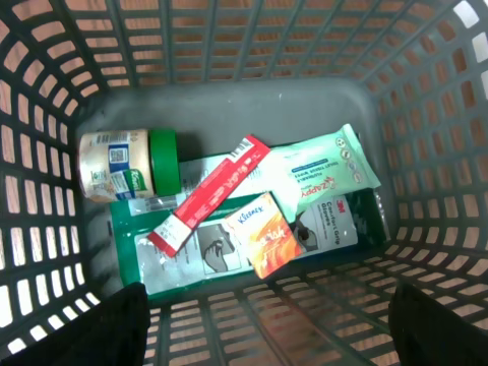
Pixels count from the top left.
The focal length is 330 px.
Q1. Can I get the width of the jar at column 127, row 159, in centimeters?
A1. 8.2 cm

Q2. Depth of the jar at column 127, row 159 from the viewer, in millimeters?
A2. 287 mm

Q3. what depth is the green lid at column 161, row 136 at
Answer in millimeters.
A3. 304 mm

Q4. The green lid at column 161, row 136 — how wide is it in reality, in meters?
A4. 0.022 m

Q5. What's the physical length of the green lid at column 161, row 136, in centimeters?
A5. 6.1 cm

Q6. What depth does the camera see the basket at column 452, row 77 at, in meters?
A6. 0.319 m

